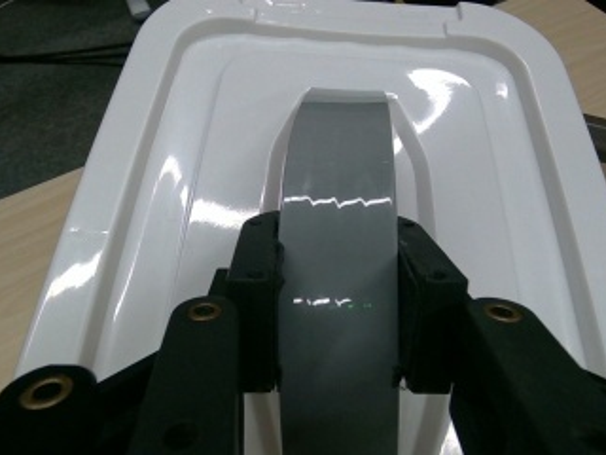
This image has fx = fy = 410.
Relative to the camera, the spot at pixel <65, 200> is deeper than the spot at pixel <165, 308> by 21 cm.
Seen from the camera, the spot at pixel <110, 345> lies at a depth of 14 cm.
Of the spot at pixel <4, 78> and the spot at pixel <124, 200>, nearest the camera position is the spot at pixel <124, 200>.
